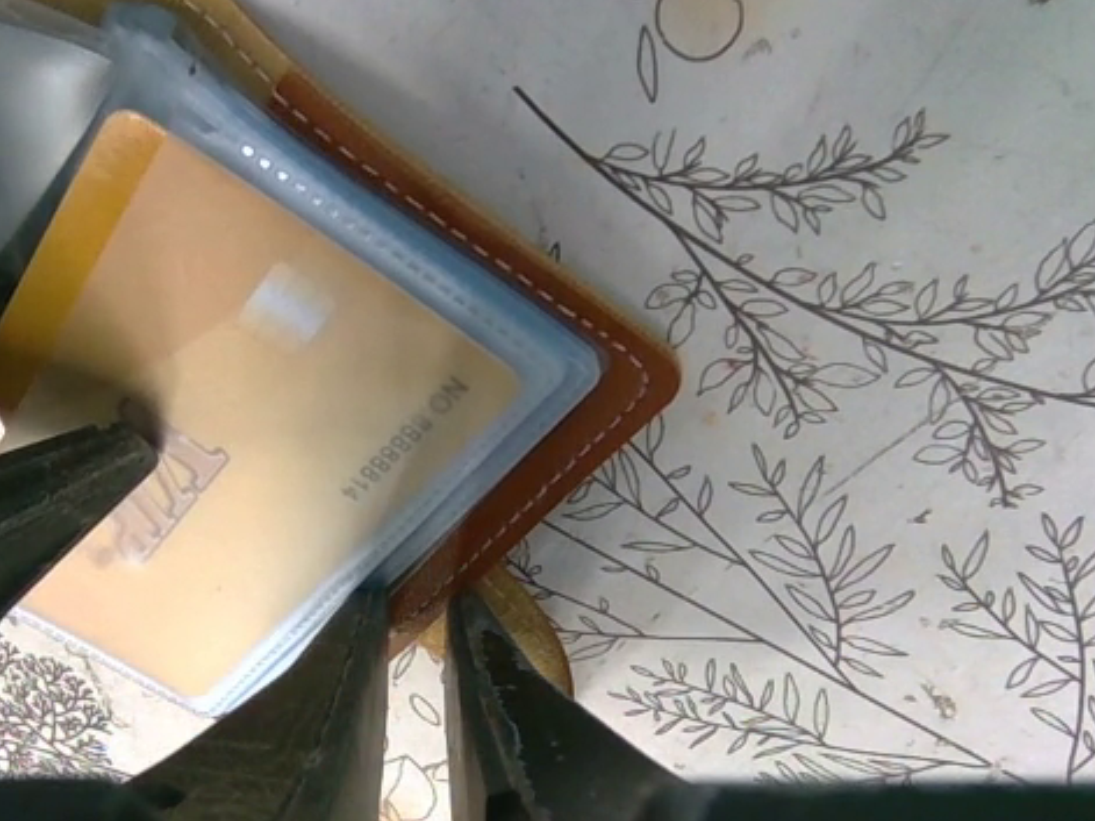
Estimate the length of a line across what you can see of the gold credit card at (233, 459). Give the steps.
True span ~ 5.7 cm
Edge pixels: (7, 309), (373, 553)
Apparent span = sqrt((373 - 7)**2 + (553 - 309)**2) = 440 px
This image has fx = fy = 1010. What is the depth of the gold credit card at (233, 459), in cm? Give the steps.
Depth = focal length * true span / apparent span = 1010 * 5.7 / 440 = 13.1 cm
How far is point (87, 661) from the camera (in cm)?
18.1
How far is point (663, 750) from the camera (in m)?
0.159
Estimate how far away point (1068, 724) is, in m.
0.138
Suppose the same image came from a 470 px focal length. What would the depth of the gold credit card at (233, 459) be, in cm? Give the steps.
Depth = focal length * true span / apparent span = 470 * 5.7 / 440 = 6.1 cm
